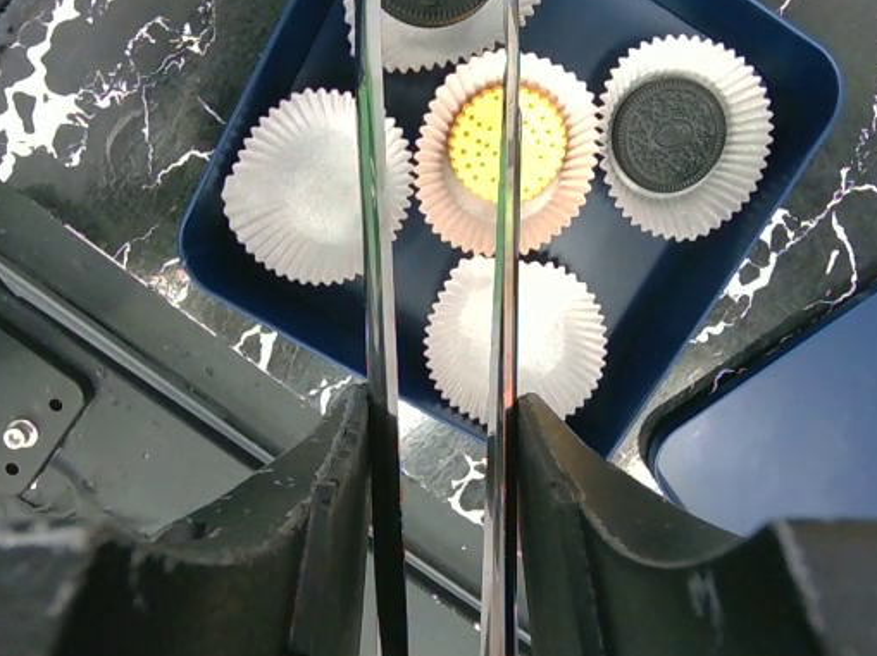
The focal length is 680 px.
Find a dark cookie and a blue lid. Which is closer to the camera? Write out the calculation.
Dark cookie: pixel (667, 133), depth ≈ 27.5 cm
Blue lid: pixel (870, 420), depth ≈ 31.8 cm
Comparison: 27.5 < 31.8
Answer: dark cookie
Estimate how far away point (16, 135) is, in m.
0.287
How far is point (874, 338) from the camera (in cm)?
30.9
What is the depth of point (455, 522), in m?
0.331
